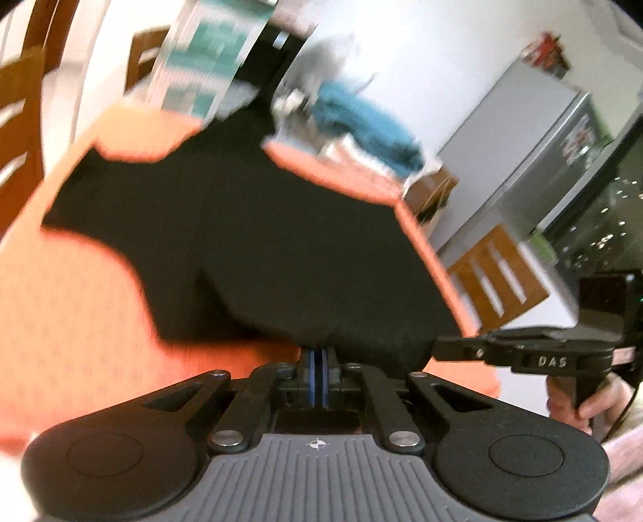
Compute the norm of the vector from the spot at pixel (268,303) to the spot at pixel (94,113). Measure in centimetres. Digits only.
137.9
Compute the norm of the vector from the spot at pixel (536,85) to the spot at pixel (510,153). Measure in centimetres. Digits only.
45.4
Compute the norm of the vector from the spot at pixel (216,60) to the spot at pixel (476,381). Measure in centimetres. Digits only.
80.5
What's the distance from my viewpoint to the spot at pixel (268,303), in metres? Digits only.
0.341
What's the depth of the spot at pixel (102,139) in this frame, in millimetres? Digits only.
367
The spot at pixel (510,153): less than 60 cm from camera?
No
